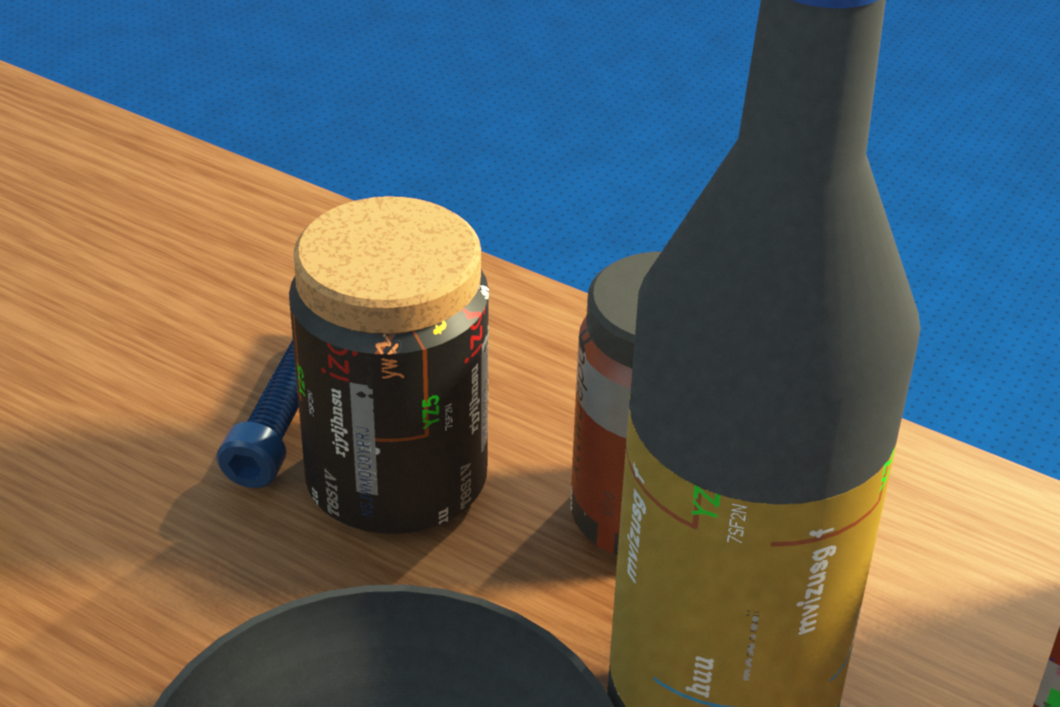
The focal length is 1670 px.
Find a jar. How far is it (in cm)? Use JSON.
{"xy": [391, 363], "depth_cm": 58.0}
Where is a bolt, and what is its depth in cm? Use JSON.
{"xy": [263, 431], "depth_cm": 64.9}
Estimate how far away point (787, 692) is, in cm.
49.6
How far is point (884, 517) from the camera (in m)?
0.65
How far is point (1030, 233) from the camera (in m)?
2.41
